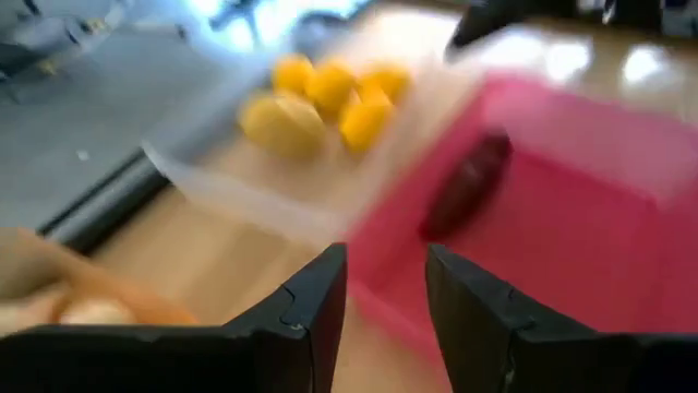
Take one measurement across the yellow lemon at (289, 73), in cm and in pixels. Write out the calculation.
Physical span ≈ 4.4 cm
Endpoints: (273, 71), (310, 76)
Span in pixels = sqrt((310 - 273)^2 + (76 - 71)^2) = 37 px
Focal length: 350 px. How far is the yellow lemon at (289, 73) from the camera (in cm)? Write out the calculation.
Depth = focal length * physical span / span in pixels = 350 * 4.4 / 37 = 41.6 cm
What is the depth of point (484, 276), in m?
0.080
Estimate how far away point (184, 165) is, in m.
0.348
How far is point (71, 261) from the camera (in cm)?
23.6
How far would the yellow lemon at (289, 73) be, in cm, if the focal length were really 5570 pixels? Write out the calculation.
Depth = focal length * physical span / span in pixels = 5570 * 4.4 / 37 = 662.4 cm
